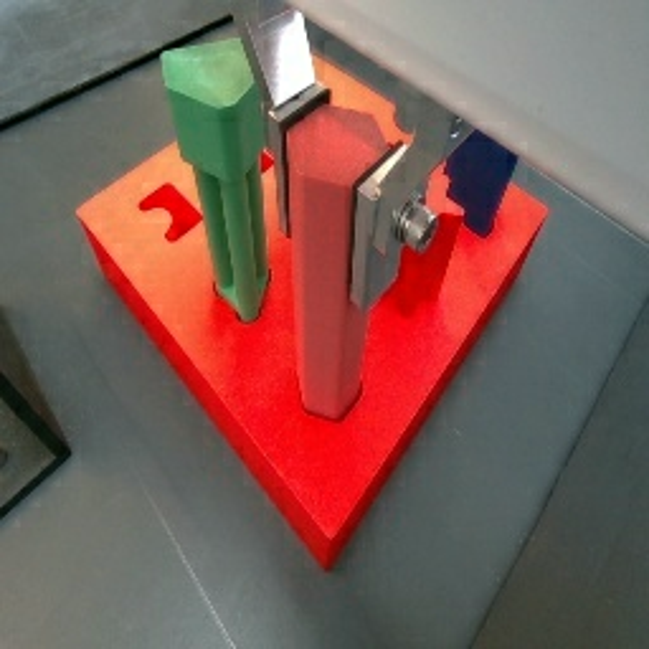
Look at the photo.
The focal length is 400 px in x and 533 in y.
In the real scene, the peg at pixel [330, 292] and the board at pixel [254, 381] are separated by 7.7 cm, point to point.
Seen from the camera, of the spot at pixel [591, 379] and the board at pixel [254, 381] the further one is the spot at pixel [591, 379].
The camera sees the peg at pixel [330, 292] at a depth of 14.7 cm.
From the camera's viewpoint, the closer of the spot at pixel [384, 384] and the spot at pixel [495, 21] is the spot at pixel [495, 21].
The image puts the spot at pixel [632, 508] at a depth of 19.7 cm.
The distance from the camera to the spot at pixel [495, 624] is 19.4 cm.
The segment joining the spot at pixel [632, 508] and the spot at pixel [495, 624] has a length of 8.2 cm.
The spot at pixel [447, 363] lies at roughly 21.5 cm from the camera.
